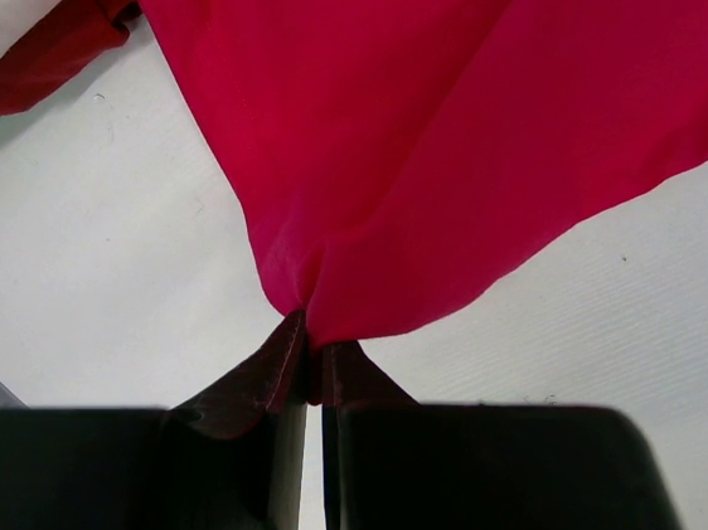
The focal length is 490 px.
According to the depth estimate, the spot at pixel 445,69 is 19 cm from the camera.
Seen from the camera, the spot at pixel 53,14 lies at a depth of 17 cm.
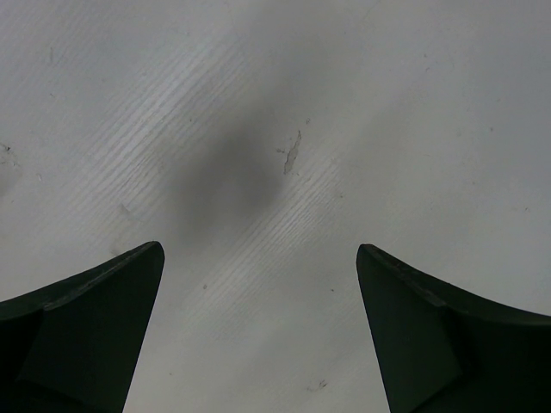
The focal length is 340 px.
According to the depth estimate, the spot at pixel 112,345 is 10 cm from the camera.
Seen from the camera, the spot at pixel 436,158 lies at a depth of 24 cm.
